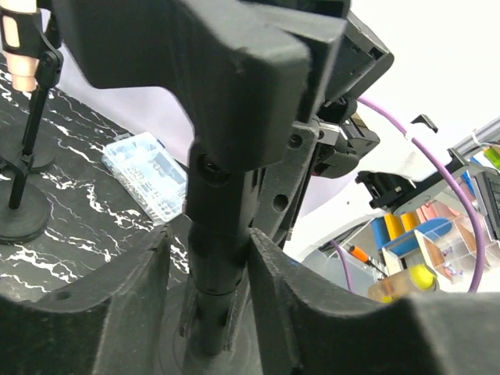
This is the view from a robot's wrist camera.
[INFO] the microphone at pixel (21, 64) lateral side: left
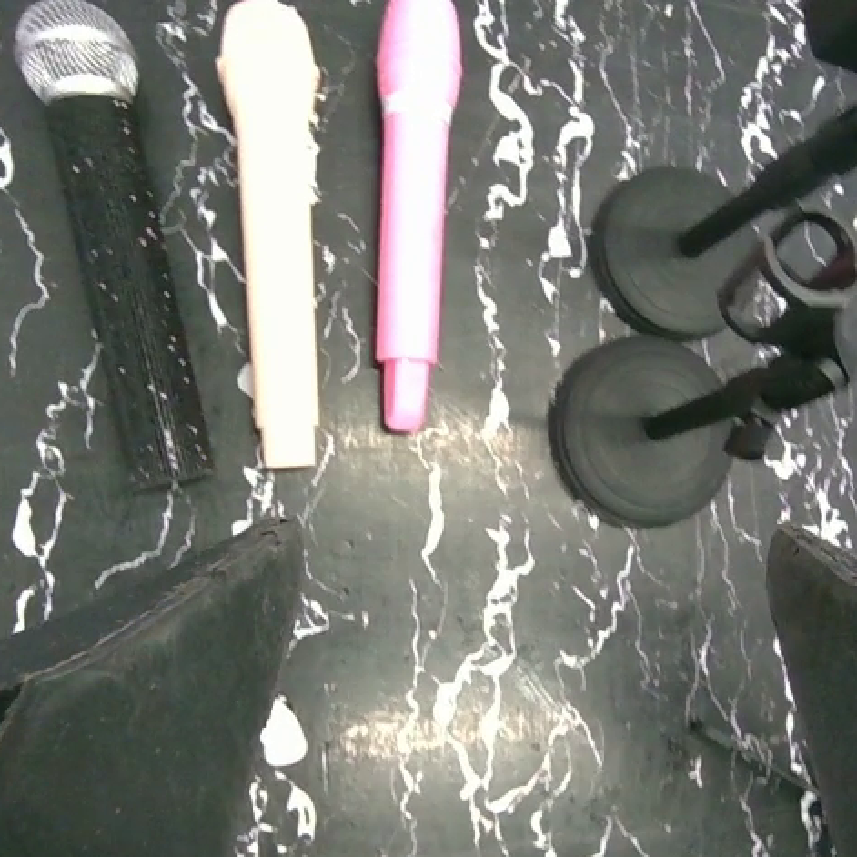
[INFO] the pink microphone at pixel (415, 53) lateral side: left
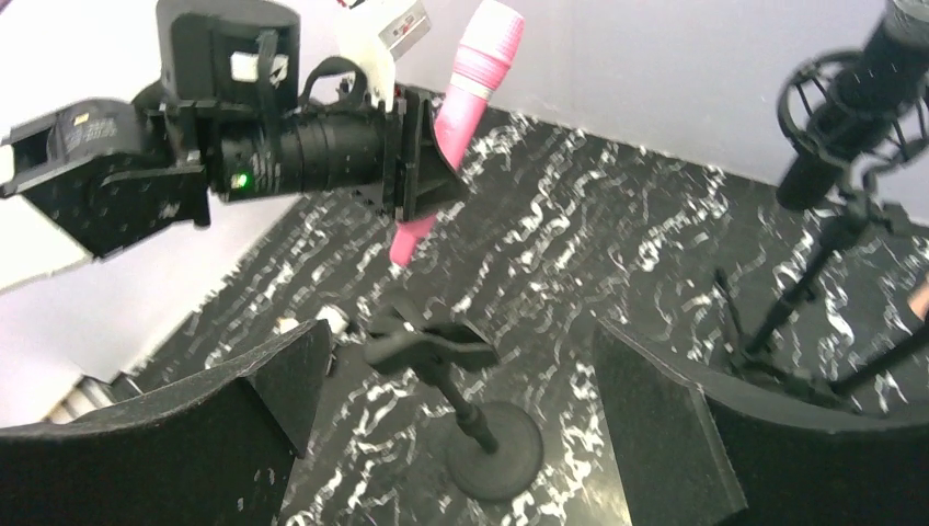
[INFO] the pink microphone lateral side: right
